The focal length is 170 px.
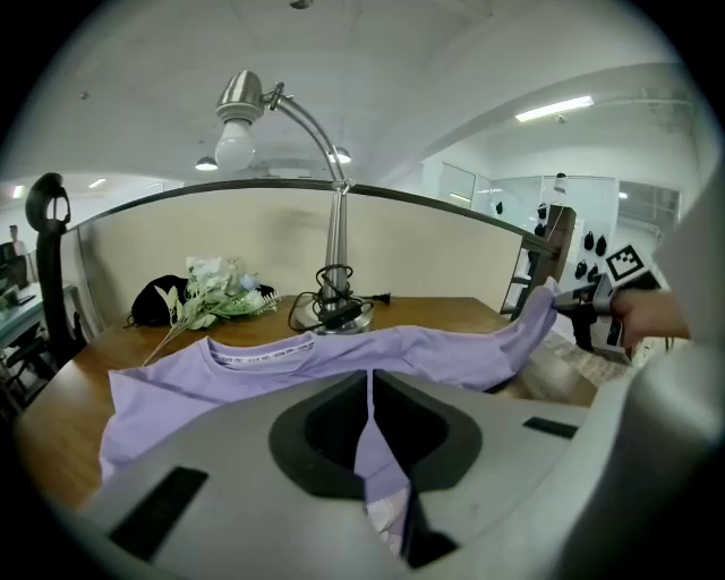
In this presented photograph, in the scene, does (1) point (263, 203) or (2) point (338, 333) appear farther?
(1) point (263, 203)

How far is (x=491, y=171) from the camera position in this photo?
2.753 meters

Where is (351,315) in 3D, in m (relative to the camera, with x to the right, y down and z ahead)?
(-0.024, 0.044, 0.264)

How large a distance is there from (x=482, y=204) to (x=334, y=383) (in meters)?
4.325

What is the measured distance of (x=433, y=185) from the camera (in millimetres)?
2755

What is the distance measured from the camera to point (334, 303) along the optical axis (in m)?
0.285

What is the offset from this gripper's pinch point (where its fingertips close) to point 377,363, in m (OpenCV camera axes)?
(0.008, 0.055, 0.122)

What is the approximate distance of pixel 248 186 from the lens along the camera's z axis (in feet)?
0.999

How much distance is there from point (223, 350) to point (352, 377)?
0.676 ft

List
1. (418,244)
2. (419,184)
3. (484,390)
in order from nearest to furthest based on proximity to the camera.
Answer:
(484,390) < (418,244) < (419,184)

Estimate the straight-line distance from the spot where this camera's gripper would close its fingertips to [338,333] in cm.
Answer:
15.9

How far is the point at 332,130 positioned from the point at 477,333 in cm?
442.3

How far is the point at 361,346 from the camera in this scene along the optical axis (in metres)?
0.236

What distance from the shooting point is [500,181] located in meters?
2.683

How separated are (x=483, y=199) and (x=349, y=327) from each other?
425.6cm

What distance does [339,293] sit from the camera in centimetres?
28.0

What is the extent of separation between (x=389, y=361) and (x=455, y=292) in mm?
383

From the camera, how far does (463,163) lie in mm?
2694

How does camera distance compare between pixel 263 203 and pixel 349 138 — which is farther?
pixel 349 138

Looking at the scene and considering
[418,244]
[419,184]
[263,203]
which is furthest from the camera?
[419,184]

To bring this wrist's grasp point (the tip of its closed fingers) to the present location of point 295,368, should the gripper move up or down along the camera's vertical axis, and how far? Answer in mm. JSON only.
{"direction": "down", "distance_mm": 42}

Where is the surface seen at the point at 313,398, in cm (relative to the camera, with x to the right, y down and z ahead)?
(-2.5, 5.1, 6.9)

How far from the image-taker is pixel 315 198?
13.51 inches

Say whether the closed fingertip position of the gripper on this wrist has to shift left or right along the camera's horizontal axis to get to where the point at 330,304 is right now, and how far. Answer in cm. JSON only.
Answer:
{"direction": "left", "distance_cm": 7.1}

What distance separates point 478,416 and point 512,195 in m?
4.082

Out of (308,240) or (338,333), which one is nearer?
(338,333)

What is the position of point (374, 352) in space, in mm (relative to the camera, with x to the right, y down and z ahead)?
(11, 94, 234)
